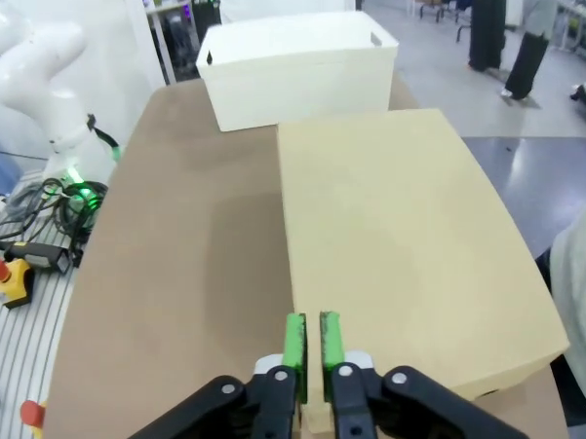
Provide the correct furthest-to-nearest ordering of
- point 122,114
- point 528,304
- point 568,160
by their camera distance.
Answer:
point 568,160 → point 122,114 → point 528,304

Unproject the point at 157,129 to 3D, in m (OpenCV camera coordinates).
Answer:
(-0.276, -0.185, 0.677)

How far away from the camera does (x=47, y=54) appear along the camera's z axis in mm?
531

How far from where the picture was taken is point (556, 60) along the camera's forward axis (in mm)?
2866

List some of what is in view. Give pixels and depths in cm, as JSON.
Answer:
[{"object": "box", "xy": [403, 234], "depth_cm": 27.6}]

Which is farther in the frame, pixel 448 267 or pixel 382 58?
pixel 382 58

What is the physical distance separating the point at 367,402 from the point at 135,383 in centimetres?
32.9

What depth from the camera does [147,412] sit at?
11.89 inches

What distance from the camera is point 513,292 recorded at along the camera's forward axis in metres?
0.229

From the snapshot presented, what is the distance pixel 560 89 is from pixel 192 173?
132.88 inches

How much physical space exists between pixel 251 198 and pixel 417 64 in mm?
2911

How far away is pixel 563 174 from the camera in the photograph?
5.517ft

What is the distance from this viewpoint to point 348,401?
83 millimetres

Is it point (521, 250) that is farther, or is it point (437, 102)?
point (437, 102)

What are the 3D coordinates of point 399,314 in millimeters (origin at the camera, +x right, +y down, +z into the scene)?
(72, 64, 227)

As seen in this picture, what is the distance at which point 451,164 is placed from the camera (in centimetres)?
32.9

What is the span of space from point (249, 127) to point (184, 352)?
1.396ft

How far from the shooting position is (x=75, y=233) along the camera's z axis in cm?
62.6
